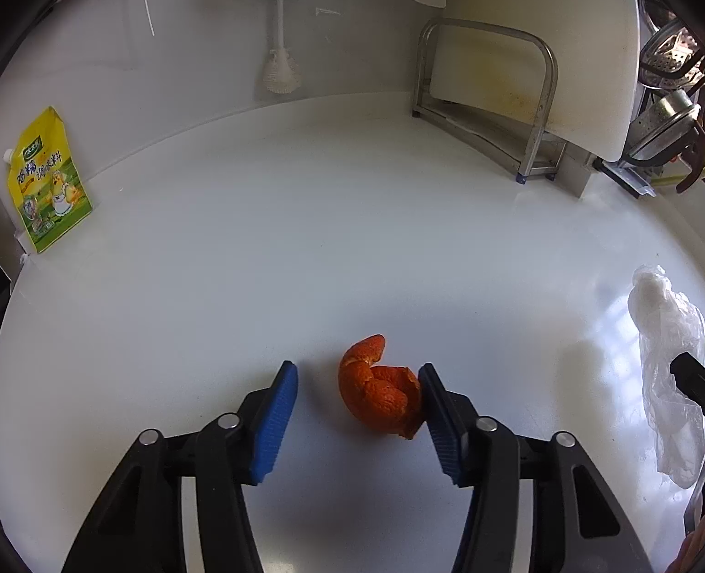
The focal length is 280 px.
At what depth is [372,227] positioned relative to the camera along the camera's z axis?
0.20m

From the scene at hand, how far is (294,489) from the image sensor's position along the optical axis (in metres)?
0.09

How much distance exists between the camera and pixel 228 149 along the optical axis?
0.30 m

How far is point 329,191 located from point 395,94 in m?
0.26

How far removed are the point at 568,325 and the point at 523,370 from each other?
0.06 meters

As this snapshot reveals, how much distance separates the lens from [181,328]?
14.3 cm

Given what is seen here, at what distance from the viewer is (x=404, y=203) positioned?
216 millimetres

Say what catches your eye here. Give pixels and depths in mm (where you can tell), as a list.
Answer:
- yellow seasoning pouch (48,184)
- hanging dish brush (280,69): 261 mm
- bag (665,340)
- white cutting board (486,97): 247 mm
- white counter (312,220): 201 mm

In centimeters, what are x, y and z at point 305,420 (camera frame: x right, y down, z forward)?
(-2.1, 5.9, 11.5)

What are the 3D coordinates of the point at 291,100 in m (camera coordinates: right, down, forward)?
(-0.081, -0.247, 0.307)

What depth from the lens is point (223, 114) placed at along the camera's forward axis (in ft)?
0.92

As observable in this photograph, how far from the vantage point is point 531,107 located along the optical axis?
0.653 ft

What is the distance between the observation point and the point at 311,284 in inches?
6.44

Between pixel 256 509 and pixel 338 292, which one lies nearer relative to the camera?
pixel 256 509

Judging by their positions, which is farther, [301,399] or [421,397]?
[301,399]

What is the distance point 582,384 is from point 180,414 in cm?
22.3

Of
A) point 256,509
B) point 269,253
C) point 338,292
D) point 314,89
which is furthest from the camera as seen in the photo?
point 314,89

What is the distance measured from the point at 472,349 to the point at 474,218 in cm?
11.9
